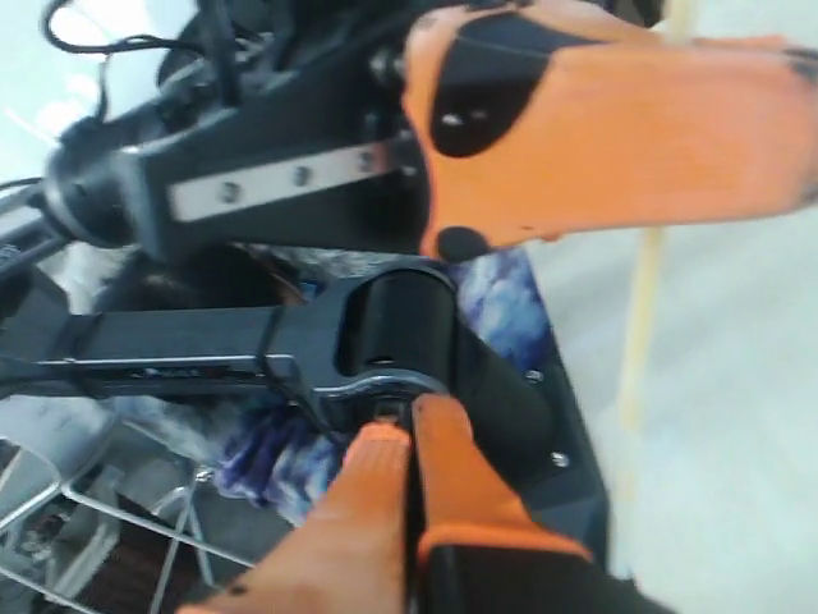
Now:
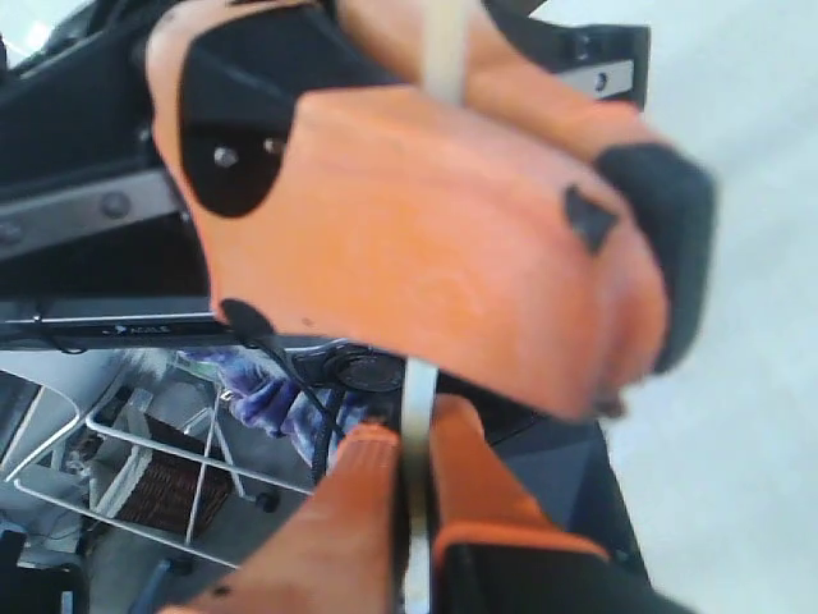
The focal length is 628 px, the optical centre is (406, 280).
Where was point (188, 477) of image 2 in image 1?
[153, 563]
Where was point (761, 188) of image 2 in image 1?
[747, 267]
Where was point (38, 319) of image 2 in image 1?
[72, 360]
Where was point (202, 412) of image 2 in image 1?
[175, 492]
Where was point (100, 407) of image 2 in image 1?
[78, 477]
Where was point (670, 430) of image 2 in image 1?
[673, 487]
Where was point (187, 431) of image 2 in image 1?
[156, 513]
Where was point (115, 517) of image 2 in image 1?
[74, 598]
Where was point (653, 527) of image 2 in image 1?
[660, 580]
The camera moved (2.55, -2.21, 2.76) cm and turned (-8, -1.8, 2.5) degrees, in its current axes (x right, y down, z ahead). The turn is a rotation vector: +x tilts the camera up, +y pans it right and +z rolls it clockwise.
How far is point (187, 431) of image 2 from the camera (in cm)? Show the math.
Same point in image 1: (156, 513)
Lens distortion: small
Without the rotation = (156, 513) rotated by (8, 1.8, -2.5) degrees = (196, 425)
Disparity in x = 196 - 187 = 9 px, too small to triangulate
Estimated depth: about 216.9 cm
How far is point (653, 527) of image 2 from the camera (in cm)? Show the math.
Same point in image 1: (660, 580)
Lens distortion: small
Without the rotation = (660, 580) rotated by (8, 1.8, -2.5) degrees = (680, 471)
Disparity in y = 471 - 527 = -56 px
Pixels from centre = 471 - 280 = 191 px
Depth = (focal length * move down - pixels from centre * move ahead) / disparity = (628 * (-2.21) - 191 * 2.76) / (-56) = (-1387.88 - 527.16) / (-56) = -1915.04 / (-56) = 34.2 cm
